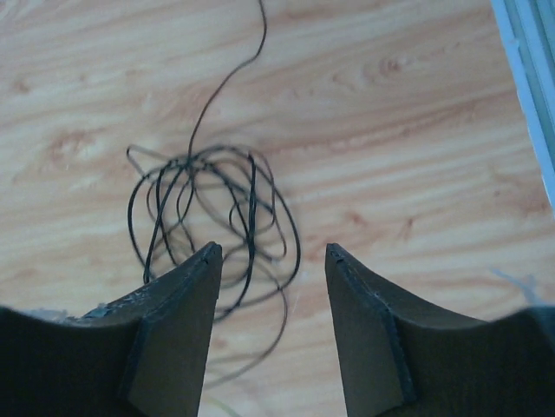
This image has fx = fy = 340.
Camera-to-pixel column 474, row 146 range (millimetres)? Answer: 253 millimeters
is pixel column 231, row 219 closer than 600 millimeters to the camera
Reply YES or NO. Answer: YES
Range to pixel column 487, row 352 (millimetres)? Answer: 42 millimeters
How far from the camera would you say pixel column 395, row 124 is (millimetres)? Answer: 261 millimeters
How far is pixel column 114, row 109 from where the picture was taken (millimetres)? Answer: 285 millimeters
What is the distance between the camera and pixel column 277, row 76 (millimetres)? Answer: 274 millimeters
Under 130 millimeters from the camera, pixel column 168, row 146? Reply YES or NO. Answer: NO
